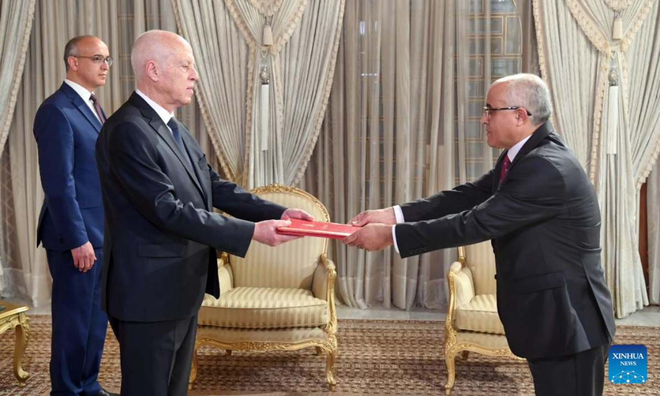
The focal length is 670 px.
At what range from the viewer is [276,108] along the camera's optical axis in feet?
16.1

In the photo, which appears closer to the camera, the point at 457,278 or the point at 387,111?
the point at 457,278

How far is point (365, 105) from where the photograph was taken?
498 centimetres

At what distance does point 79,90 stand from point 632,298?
3944 mm

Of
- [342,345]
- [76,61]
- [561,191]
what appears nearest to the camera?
[561,191]

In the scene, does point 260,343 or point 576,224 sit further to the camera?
point 260,343

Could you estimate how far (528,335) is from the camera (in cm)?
222

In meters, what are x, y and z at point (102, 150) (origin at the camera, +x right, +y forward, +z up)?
(-0.77, 2.27, 0.16)

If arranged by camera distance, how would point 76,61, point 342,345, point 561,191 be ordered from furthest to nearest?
point 342,345
point 76,61
point 561,191

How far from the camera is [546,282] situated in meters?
2.18

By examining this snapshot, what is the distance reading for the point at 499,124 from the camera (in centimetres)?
234

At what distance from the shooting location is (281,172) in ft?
16.2

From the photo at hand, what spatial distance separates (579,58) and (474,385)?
8.06ft

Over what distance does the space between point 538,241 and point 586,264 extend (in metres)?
0.17

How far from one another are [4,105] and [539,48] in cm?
399

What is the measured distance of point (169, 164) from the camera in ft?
7.43

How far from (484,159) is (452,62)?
29.3 inches

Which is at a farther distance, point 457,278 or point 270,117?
point 270,117

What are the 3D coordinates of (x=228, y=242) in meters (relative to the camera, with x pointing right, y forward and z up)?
(-0.34, 2.26, -0.15)

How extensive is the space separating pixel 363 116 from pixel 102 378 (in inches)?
101

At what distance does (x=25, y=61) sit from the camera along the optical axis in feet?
16.6

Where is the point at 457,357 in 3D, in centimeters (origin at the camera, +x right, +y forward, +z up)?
(78, 409, -98)

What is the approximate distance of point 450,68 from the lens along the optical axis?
4852 mm
